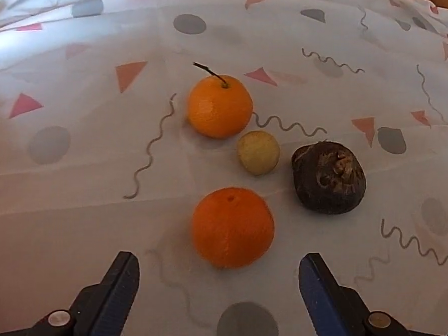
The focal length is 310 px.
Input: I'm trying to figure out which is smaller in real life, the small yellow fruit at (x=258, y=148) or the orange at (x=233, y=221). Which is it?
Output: the small yellow fruit
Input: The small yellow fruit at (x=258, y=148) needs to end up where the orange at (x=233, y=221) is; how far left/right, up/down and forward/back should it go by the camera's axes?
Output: left by 1.6 centimeters / down by 3.5 centimeters / back by 4.0 centimeters
